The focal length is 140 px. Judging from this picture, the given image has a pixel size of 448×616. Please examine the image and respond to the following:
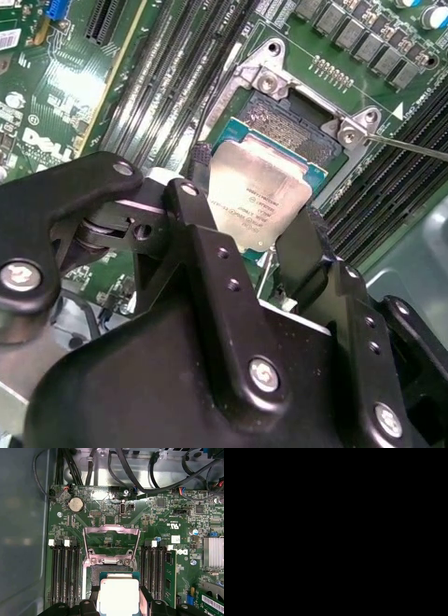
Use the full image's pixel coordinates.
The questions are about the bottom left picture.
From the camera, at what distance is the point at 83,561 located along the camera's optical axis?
19.4 cm

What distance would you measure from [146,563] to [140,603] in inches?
2.62

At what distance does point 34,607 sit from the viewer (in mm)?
177

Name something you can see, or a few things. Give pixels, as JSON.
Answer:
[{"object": "hinged load plate", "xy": [110, 532]}]

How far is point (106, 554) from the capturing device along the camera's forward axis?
197 millimetres

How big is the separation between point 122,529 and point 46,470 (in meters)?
0.134

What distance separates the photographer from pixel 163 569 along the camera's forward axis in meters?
0.193

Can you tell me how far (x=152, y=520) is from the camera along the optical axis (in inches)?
7.94

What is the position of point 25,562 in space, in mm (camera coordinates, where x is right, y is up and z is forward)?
(-94, -32, 150)

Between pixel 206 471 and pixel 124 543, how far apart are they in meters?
0.163

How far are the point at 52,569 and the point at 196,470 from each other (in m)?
0.268

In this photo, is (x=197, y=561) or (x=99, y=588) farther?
(x=197, y=561)

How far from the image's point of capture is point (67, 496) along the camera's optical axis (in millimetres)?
200

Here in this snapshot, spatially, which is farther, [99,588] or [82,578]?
[82,578]

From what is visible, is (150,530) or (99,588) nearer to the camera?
(99,588)

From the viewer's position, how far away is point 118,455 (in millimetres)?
139

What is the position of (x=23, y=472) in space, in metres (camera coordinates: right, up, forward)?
(-0.090, 0.063, 0.141)

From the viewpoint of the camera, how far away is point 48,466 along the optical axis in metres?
0.195
